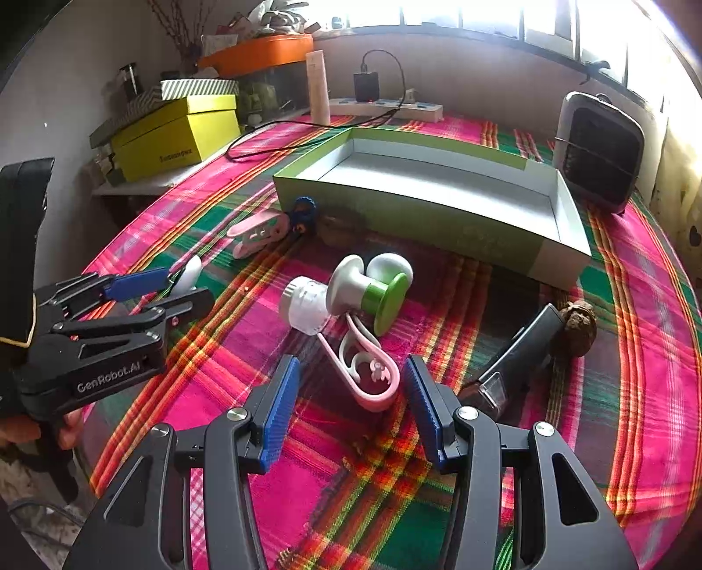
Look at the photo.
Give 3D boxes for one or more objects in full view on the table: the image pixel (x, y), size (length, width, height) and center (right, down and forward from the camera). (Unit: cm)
white green plastic knob: [381, 292]; [4.4, 3.2, 3.1]; [1.2, 0.4, 13.9] cm
clear plastic jar: [302, 306]; [2.2, 2.1, 2.6]; [-2.2, 1.4, 13.7] cm

